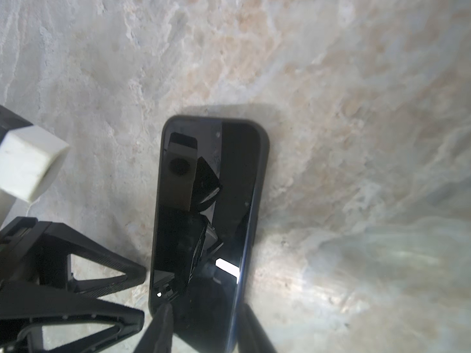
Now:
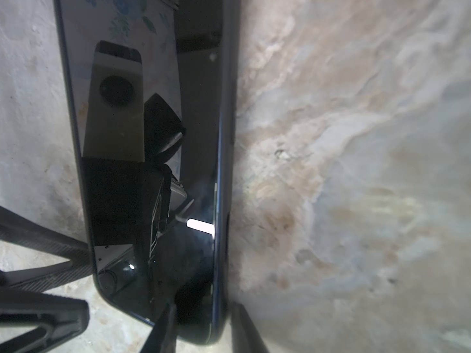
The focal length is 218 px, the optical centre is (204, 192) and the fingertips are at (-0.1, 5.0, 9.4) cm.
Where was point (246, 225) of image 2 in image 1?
[263, 281]
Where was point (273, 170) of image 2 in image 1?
[280, 251]
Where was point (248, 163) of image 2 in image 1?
[265, 245]
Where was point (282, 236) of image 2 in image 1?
[284, 290]
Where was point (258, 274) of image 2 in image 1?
[268, 313]
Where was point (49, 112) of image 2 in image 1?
[137, 190]
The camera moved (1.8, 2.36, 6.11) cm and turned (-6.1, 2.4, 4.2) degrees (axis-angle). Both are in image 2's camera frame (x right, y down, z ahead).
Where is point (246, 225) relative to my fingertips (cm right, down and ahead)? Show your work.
In image 1: (263, 281)
Lens distortion: small, but non-square pixels can throw off triangulation
Depth: about 8.5 cm
Right of the camera = (x - centre x) * depth / focal length = (246 - 204) * 8.5 / 218 = 1.6 cm
Down from the camera = (y - centre y) * depth / focal length = (225 - 192) * 8.5 / 218 = 1.3 cm
From the fingertips = (right, down, depth) - fingertips = (1.6, 1.3, 8.5) - (-0.1, 5.0, 9.4) = (1.7, -3.7, -0.9) cm
Would closing now pinch that exact spot? no
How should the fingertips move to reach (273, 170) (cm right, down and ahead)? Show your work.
In image 1: (280, 251)
Lens distortion: small, but non-square pixels can throw off triangulation
Depth: about 7.6 cm
Right of the camera = (x - centre x) * depth / focal length = (273 - 204) * 7.6 / 218 = 2.4 cm
Down from the camera = (y - centre y) * depth / focal length = (170 - 192) * 7.6 / 218 = -0.8 cm
From the fingertips = (right, down, depth) - fingertips = (2.4, -0.8, 7.6) - (-0.1, 5.0, 9.4) = (2.5, -5.8, -1.8) cm
Would closing now pinch that exact spot? no
